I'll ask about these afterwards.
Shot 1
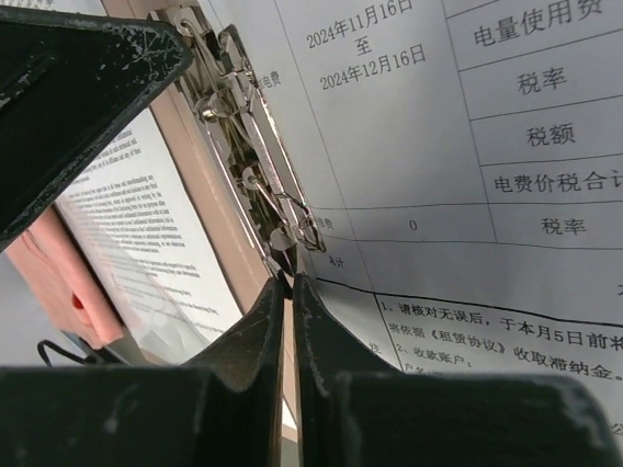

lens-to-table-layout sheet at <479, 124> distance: 8 cm
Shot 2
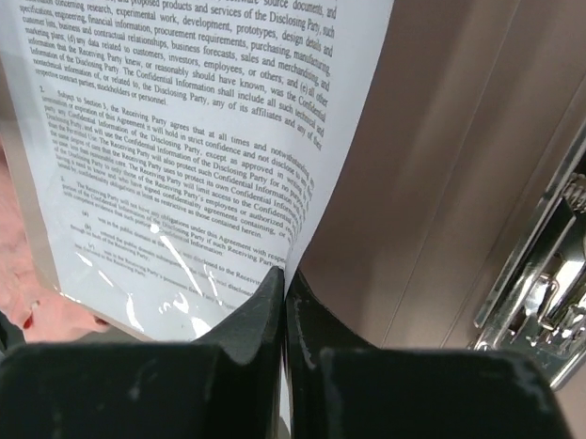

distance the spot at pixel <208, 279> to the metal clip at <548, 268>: 14 cm
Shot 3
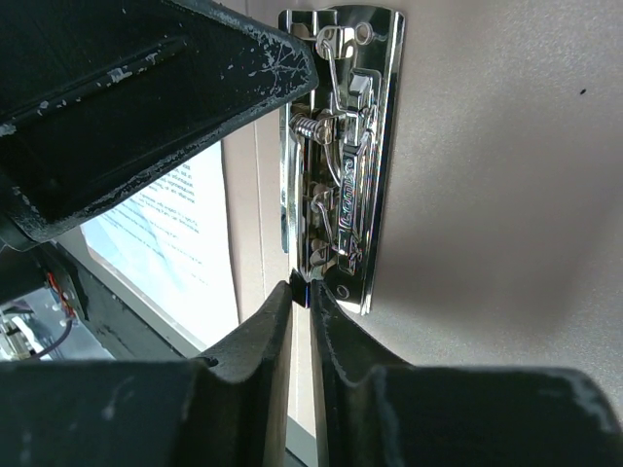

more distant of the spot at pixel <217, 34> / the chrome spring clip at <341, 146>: The chrome spring clip at <341, 146>
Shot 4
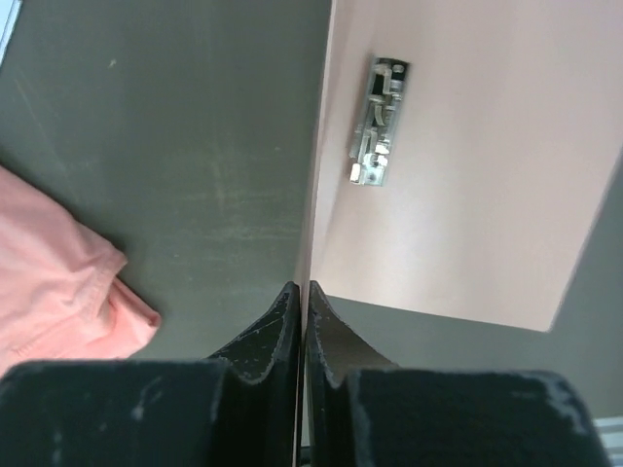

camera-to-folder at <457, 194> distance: 33 cm
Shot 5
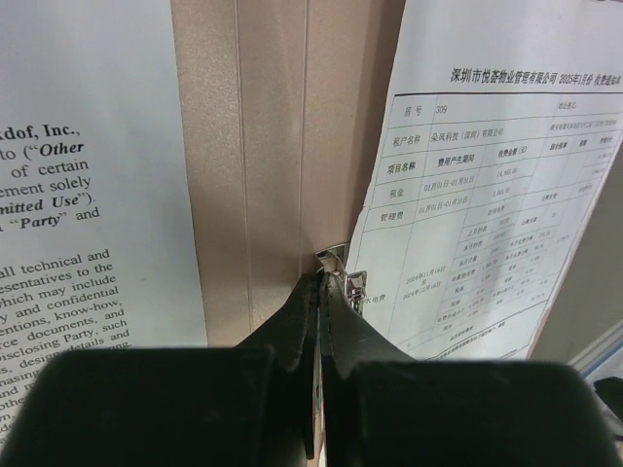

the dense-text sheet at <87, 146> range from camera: 9 cm
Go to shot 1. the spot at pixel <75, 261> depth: 35 cm
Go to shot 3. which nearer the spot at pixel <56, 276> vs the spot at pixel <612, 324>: The spot at pixel <612, 324>
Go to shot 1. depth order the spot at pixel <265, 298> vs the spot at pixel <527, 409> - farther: The spot at pixel <265, 298>
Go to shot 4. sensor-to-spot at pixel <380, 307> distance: 35 cm
